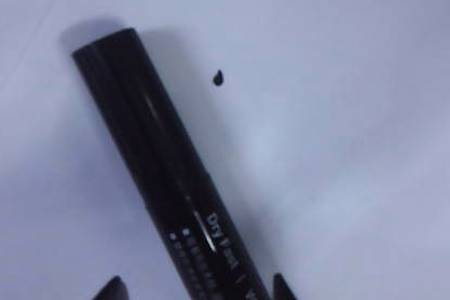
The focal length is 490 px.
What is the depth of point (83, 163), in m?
0.120
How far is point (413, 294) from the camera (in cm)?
13.2
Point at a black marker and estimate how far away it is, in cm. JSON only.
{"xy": [183, 205], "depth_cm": 10.8}
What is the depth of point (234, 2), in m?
0.119
